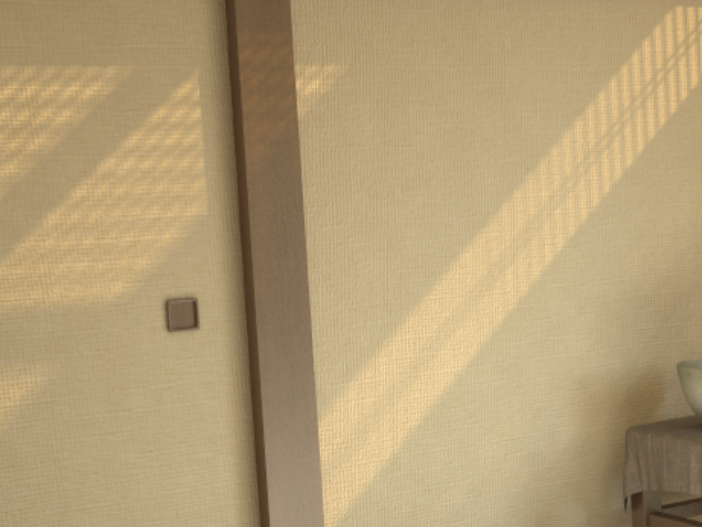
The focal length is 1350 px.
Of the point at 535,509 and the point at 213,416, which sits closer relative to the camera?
the point at 213,416

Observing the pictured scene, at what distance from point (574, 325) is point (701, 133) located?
946 mm

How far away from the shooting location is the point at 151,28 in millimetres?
4211

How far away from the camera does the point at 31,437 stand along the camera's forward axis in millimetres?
4052

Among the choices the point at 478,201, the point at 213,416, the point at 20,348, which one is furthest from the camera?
the point at 478,201

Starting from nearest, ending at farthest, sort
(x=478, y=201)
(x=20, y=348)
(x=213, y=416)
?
(x=20, y=348) → (x=213, y=416) → (x=478, y=201)

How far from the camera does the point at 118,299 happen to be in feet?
13.7

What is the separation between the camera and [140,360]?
4199 mm

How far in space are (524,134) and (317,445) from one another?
1.35 metres

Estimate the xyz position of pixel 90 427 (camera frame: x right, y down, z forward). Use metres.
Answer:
(-0.78, 0.49, 4.13)

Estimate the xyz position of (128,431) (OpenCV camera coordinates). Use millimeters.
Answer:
(-677, 515, 4184)

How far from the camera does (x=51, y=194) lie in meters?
4.08

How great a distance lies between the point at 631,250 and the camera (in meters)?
5.02

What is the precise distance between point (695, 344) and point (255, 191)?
194 cm

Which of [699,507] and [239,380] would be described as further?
[699,507]

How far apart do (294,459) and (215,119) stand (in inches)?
43.6

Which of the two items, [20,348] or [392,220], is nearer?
[20,348]

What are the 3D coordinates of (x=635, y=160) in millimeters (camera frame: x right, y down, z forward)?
(1073, -388, 5032)

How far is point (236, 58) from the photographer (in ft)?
14.0

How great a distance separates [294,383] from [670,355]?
1602 millimetres

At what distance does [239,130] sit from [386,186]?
0.57 m

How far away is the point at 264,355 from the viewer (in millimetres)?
4291

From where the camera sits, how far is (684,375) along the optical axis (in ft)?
15.3
